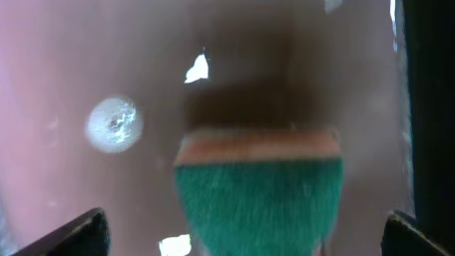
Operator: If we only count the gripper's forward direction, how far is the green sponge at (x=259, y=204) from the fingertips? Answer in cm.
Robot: 0.8
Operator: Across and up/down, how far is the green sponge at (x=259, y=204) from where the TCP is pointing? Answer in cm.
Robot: right: 0.5, up: 0.2
